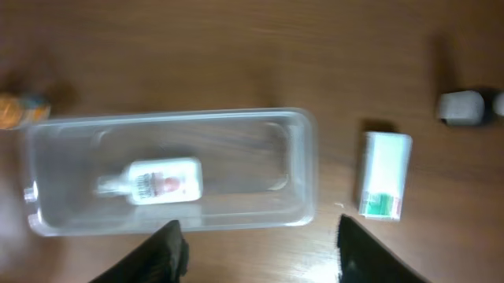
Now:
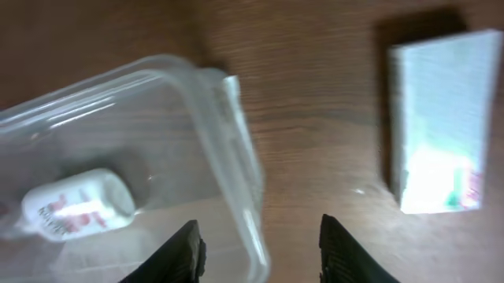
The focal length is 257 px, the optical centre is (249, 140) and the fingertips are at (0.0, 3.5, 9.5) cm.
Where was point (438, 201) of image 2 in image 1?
[381, 212]
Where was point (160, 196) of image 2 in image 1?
[219, 185]
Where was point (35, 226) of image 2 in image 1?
[129, 187]
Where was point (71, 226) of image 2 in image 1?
[159, 191]
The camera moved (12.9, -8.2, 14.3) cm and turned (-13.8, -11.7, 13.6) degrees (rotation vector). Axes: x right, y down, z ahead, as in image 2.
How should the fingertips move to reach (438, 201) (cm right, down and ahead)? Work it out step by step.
Same point in image 1: (381, 212)
Lens distortion: small
Without the rotation = (381, 212) rotated by (13.8, 11.7, -13.6) degrees = (459, 111)
Shift in y = 111 - 201 = -90 px
Pixels from centre = 111 - 140 = -29 px
Depth = (focal length × move down - pixels from centre × move ahead) / shift = (257 × (-8.2) - (-29) × 14.3) / (-90) = (-2107.4 - (-414.7)) / (-90) = -1692.7 / (-90) = 18.8 cm
Right of the camera ≈ 14.0 cm
Down from the camera ≈ 4.6 cm
Offset = (right, down, depth) - fingertips = (14.0, 4.6, 18.8) - (0.0, 3.5, 9.5) = (14.0, 1.1, 9.3) cm
Between the fingers? no
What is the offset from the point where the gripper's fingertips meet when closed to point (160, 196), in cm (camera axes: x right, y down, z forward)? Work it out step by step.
Same point in image 1: (219, 185)
Lens distortion: small
Without the rotation = (219, 185) rotated by (13.8, 11.7, -13.6) degrees = (275, 122)
Shift in x = 275 - 160 = 115 px
Pixels from centre = 275 - 249 = 26 px
Depth = (focal length × move right - pixels from centre × move ahead) / shift = (257 × 12.9 - 26 × 14.3) / 115 = (3315.3 - 371.8) / 115 = 2943.5 / 115 = 25.6 cm
Right of the camera = (x - centre x) × depth / focal length = (160 - 249) × 25.6 / 257 = -8.9 cm
Down from the camera = (y - centre y) × depth / focal length = (196 - 140) × 25.6 / 257 = 5.6 cm
Offset = (right, down, depth) - fingertips = (-8.9, 5.6, 25.6) - (0.0, 3.5, 9.5) = (-8.9, 2.1, 16.1) cm
Between the fingers? no
